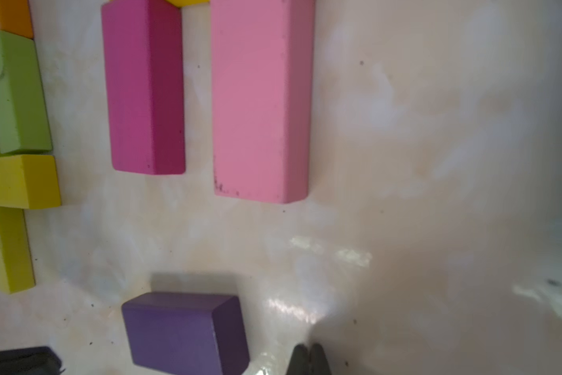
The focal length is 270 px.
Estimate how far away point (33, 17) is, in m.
0.155
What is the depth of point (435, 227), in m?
0.076
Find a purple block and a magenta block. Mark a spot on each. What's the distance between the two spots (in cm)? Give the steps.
Purple block: at (185, 331), depth ≈ 10.1 cm
Magenta block: at (140, 19), depth ≈ 9.6 cm
Offset in the image plane ≈ 10.9 cm
Depth offset = 10.1 - 9.6 = 0.5 cm
Straight-line distance = √(offset in the image plane² + depth offset²) = √(10.9² + 0.5²) = 10.9 cm
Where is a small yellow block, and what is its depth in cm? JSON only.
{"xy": [21, 175], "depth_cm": 15.4}
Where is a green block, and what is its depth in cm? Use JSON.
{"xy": [8, 50], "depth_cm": 14.8}
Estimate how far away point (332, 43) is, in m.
0.082
